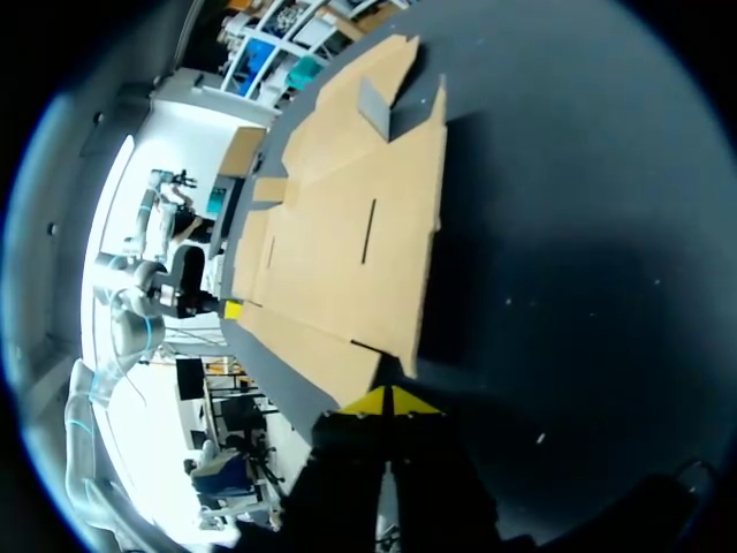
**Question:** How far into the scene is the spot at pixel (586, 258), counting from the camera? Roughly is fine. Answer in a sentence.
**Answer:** Looking through the camera, the spot at pixel (586, 258) is about 0.06 meters away.

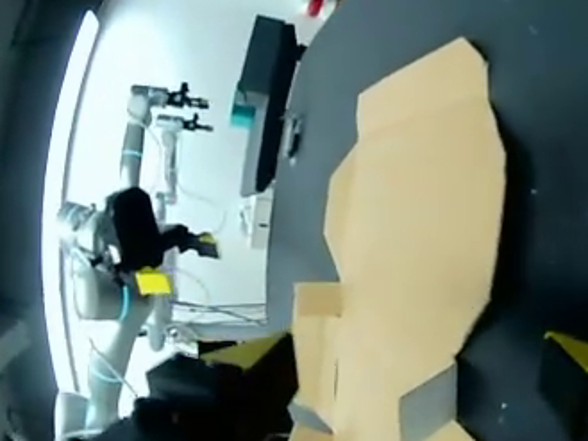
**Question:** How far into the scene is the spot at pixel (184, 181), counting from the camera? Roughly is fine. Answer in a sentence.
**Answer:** Looking through the camera, the spot at pixel (184, 181) is about 3.19 meters away.

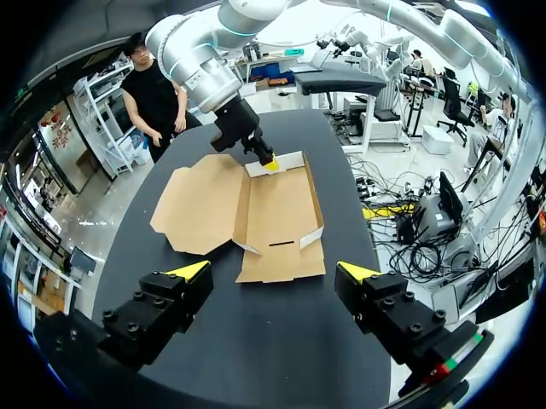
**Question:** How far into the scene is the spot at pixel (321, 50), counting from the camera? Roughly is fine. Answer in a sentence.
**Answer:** Looking through the camera, the spot at pixel (321, 50) is about 1.30 meters away.

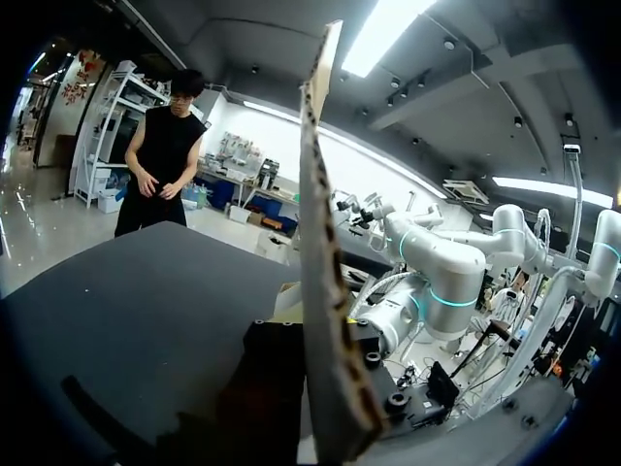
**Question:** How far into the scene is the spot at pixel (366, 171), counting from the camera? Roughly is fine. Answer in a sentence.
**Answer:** Looking through the camera, the spot at pixel (366, 171) is about 4.95 meters away.

